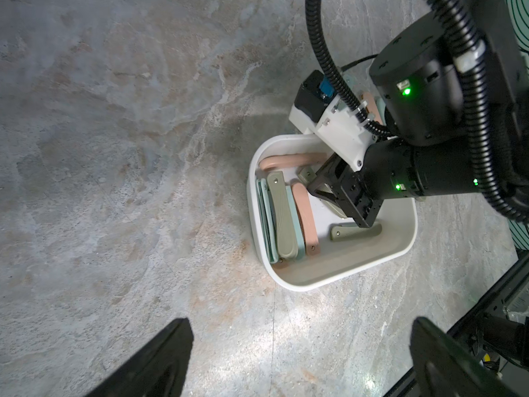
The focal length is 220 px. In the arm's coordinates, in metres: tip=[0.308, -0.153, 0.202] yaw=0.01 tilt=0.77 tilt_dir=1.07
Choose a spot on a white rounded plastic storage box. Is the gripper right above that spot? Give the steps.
White rounded plastic storage box: at (343, 258)
Going straight down, the gripper lands at: (229, 274)
Gap right in the picture ≈ 0.144 m
Gap up in the picture ≈ 0.015 m
Picture right, in the arm's axes = (cos(yaw), sin(yaw)) = (cos(0.01), sin(0.01)) = (1.000, 0.010)
Picture up, in the arm's axes = (-sin(yaw), cos(yaw)) = (-0.010, 1.000)
Move = gap right × picture right + gap up × picture up = 0.144 × (1.000, 0.010) + 0.015 × (-0.010, 1.000) = (0.144, 0.016) m
Target = tip + move = (0.308, -0.153) + (0.144, 0.016) = (0.452, -0.137) m
Distance to move = √(0.144² + 0.016²) = 0.145 m
Lined up (within 0.02 m)? 0.145 ≥ 0.02, so no
